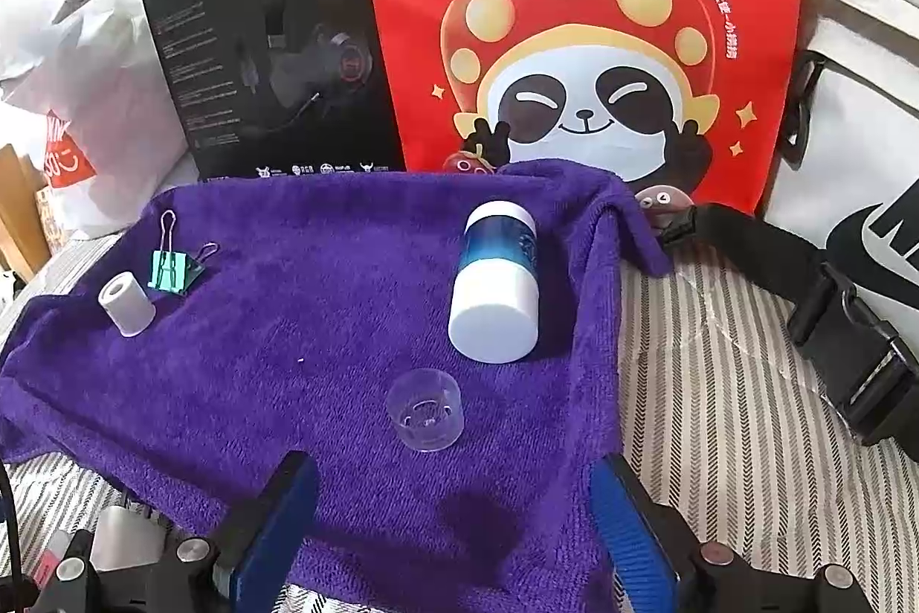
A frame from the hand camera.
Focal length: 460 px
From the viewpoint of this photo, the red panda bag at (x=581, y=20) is 0.178 m away.
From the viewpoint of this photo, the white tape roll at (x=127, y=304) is 0.226 m away.
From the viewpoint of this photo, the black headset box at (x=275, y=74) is 0.261 m away.
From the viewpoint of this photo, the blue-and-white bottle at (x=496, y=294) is 0.170 m away.
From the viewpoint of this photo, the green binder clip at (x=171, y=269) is 0.254 m away.
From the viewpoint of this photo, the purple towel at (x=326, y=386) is 0.193 m away.
